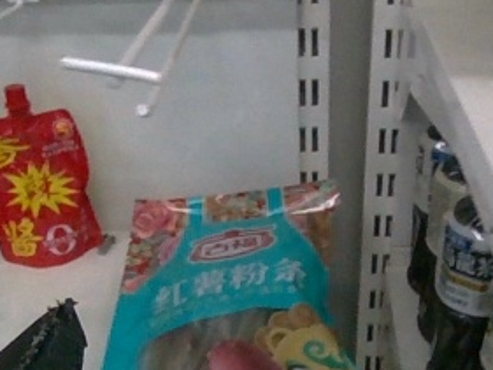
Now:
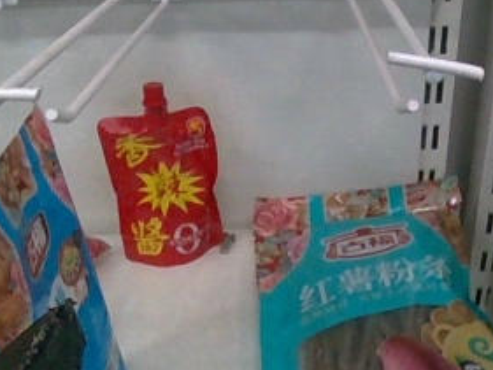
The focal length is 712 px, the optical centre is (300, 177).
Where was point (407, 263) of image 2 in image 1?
[262, 266]
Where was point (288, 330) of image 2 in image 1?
[137, 332]
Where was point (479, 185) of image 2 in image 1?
[364, 187]
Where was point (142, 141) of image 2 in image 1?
[8, 142]
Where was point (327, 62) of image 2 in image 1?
[197, 64]
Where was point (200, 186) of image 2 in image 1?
[72, 188]
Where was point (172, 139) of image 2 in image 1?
[39, 141]
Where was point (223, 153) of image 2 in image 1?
[100, 155]
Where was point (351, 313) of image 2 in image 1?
[197, 315]
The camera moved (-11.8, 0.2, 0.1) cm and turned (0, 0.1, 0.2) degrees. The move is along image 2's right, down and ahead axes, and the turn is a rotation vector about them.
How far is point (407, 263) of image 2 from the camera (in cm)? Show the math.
In image 1: (262, 266)
Lens distortion: small
Without the rotation = (262, 266) rotated by (0, -0.1, -0.2) degrees = (261, 266)
Disparity in x = 261 − 407 = -146 px
Pixels from centre = 261 − 300 = -39 px
Depth = (focal length × move right − pixels from centre × move ahead) ÷ disparity = (712 × (-11.8) − (-39) × 0.1) ÷ (-146) = (-8401.6 − (-3.9)) ÷ (-146) = -8397.7 ÷ (-146) = 57.5 cm
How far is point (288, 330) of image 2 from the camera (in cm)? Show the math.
In image 1: (137, 332)
Lens distortion: small
Without the rotation = (137, 332) rotated by (0, -0.1, -0.2) degrees = (136, 333)
Disparity in x = 136 − 288 = -152 px
Pixels from centre = 136 − 300 = -164 px
Depth = (focal length × move right − pixels from centre × move ahead) ÷ disparity = (712 × (-11.8) − (-164) × 0.1) ÷ (-152) = (-8401.6 − (-16.4)) ÷ (-152) = -8385.2 ÷ (-152) = 55.2 cm
